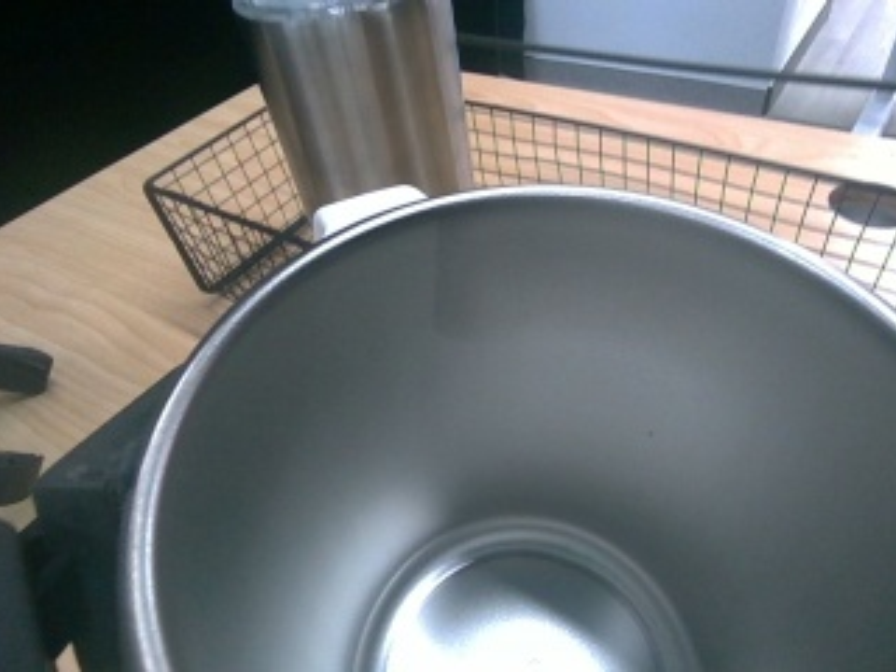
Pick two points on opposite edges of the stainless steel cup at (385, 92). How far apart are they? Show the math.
Real size ≈ 7.9 cm
Opposite edges: (271, 106), (457, 84)
Size in pixels = √((457 - 271)² + (106 - 84)²) = 187 px
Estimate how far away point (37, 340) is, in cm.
36.4
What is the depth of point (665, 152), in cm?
43.2
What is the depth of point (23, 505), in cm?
26.6
